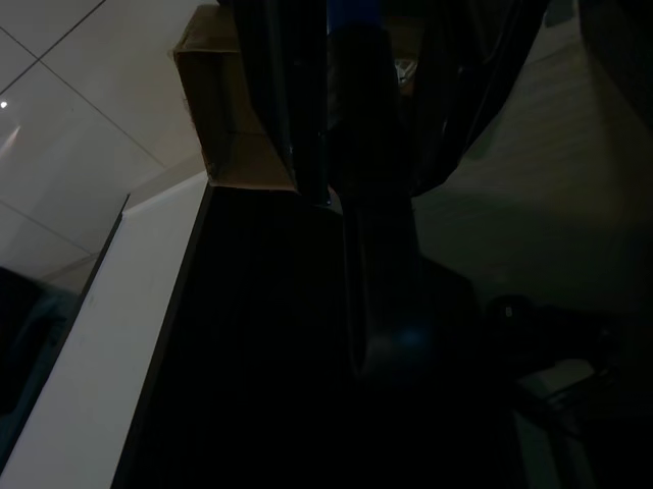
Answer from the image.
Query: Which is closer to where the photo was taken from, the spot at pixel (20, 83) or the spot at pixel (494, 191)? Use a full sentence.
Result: Of the spot at pixel (20, 83) and the spot at pixel (494, 191), the shallower in depth is the spot at pixel (20, 83).
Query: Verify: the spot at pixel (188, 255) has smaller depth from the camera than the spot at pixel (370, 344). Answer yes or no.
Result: no
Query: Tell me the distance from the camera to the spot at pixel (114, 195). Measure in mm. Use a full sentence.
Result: The camera sees the spot at pixel (114, 195) at a depth of 1035 millimeters.
